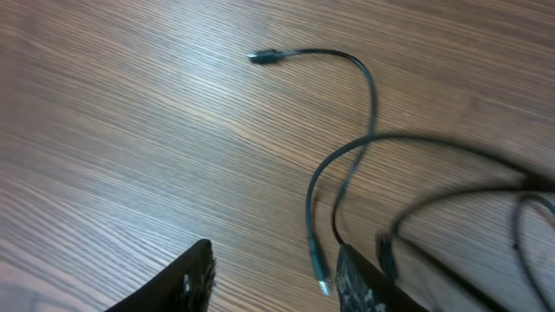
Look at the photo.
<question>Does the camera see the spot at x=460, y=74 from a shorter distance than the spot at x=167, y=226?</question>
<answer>Yes</answer>
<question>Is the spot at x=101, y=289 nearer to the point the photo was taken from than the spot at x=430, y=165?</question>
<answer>No</answer>
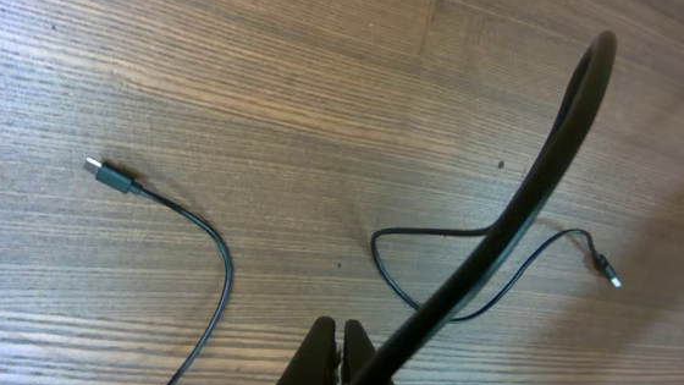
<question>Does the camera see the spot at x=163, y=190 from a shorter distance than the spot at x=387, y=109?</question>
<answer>Yes</answer>
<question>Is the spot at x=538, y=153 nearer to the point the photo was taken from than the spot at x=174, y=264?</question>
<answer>No</answer>
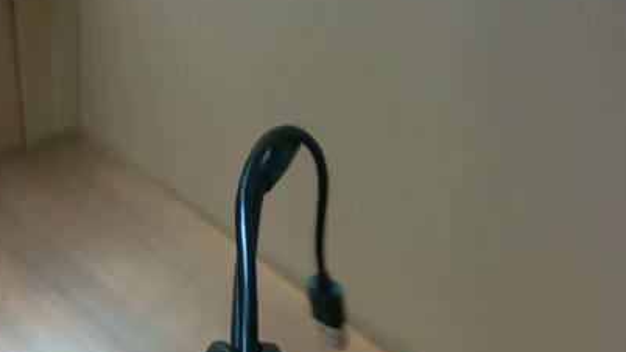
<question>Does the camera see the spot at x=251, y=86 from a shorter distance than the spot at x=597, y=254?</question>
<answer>No</answer>
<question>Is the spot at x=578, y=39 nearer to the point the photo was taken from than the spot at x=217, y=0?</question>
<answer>Yes</answer>
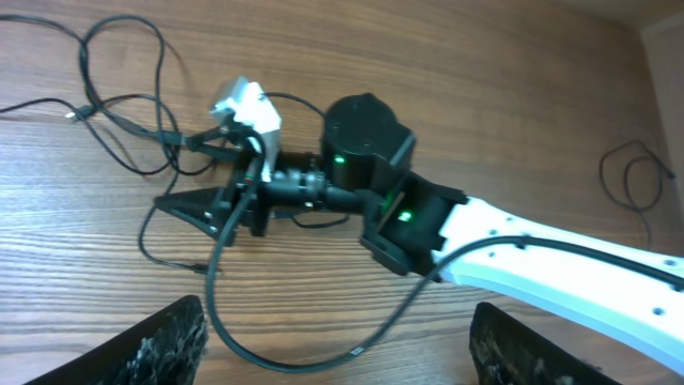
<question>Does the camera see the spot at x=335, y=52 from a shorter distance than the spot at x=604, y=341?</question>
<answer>Yes</answer>
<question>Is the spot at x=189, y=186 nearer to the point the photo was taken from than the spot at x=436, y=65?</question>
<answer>Yes</answer>
